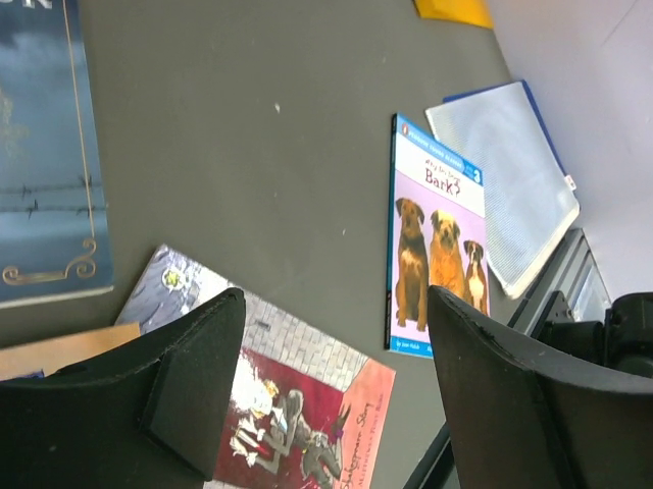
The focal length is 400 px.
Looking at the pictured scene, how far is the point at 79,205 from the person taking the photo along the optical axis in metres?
0.174

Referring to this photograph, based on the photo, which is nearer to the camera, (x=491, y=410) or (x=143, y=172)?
(x=491, y=410)

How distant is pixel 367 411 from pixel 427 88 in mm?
351

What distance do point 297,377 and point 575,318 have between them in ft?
1.698

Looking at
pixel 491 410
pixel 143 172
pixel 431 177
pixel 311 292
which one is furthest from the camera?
pixel 431 177

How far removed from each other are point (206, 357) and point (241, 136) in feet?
0.639

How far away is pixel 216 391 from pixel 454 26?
0.577 metres

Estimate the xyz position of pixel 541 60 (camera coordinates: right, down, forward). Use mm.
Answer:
(345, -305, 650)

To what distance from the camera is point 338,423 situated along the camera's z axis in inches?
10.49

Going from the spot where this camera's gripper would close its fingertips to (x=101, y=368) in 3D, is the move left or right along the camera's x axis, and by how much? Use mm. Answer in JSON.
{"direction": "left", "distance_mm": 45}

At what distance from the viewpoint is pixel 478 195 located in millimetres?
462

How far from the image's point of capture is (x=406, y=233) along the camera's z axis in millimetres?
363

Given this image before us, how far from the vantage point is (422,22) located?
1.568 ft

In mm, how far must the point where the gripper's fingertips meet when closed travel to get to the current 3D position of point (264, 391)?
117

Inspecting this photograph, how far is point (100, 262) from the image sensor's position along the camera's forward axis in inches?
6.88

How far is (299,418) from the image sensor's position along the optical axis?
248 millimetres

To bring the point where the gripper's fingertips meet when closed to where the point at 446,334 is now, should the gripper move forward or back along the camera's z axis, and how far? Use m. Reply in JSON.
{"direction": "back", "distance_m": 0.026}

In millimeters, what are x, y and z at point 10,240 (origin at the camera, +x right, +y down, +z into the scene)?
(-128, -2, 158)

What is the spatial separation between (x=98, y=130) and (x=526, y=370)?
0.226 meters

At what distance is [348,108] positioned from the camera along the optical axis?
351 millimetres

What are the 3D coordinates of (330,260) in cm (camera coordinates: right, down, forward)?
(-0.1, 1.1, 30.0)

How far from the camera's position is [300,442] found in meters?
0.245

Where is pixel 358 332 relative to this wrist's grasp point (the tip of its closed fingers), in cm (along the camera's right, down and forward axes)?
(2.0, 4.7, 15.5)

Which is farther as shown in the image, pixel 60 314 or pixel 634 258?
pixel 634 258

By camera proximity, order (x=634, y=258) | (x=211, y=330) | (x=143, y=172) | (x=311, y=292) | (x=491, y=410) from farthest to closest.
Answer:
(x=634, y=258) → (x=311, y=292) → (x=143, y=172) → (x=211, y=330) → (x=491, y=410)

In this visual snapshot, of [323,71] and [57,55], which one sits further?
[323,71]

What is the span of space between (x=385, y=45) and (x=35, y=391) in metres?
0.438
